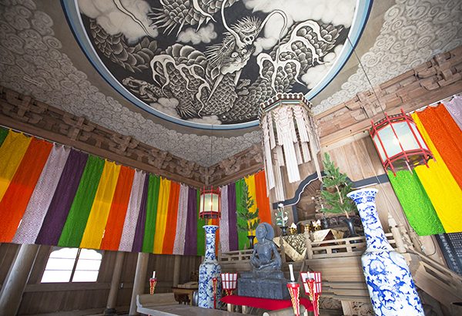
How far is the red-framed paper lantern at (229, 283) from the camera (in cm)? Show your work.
Edges: (228, 272), (228, 295)
Actual size ≈ 33.8 cm
Apparent size = 295 − 272 = 23 px
Focal length ≈ 210 px
Depth = focal length × actual size / apparent size = 210 × 33.8 / 23 = 308.6 cm
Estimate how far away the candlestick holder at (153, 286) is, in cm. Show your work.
Edges: (153, 277), (153, 294)
Actual size ≈ 26.5 cm
Apparent size = 294 − 277 = 17 px
Depth = focal length × actual size / apparent size = 210 × 26.5 / 17 = 327.4 cm
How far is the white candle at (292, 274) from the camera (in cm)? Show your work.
Edges: (290, 263), (292, 282)
Actual size ≈ 15.7 cm
Apparent size = √((292 − 290)² + (282 − 263)²) = 19 px
Depth = focal length × actual size / apparent size = 210 × 15.7 / 19 = 173.5 cm
